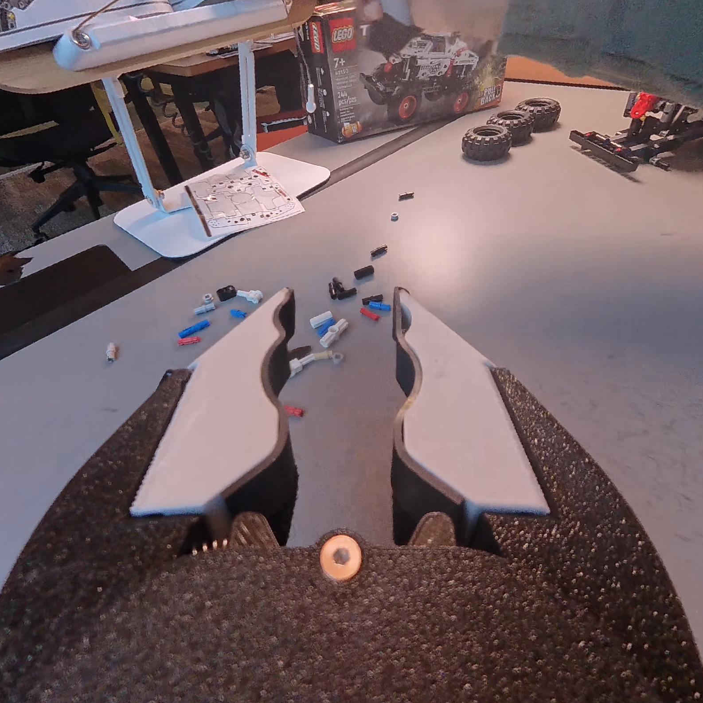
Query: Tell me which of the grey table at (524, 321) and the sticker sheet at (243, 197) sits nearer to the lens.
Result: The grey table
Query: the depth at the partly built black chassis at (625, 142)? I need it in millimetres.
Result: About 376mm
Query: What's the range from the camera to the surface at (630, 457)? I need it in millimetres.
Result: About 179mm
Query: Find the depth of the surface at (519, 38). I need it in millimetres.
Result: About 219mm
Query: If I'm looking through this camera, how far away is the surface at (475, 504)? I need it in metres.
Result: About 0.065m
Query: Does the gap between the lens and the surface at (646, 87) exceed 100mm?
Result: Yes
